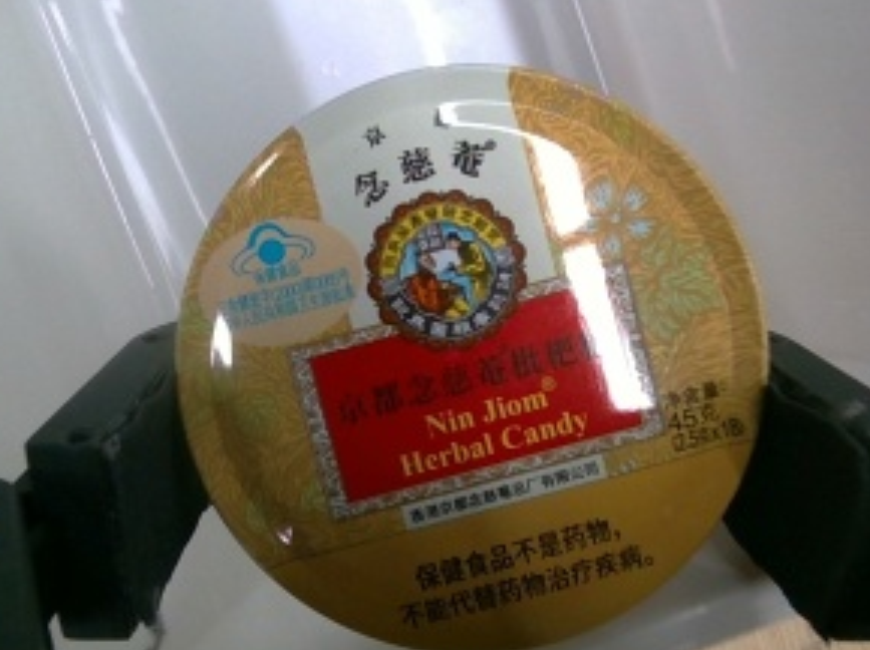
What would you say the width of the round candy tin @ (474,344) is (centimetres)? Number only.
6.4
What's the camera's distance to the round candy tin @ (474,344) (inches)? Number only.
2.8
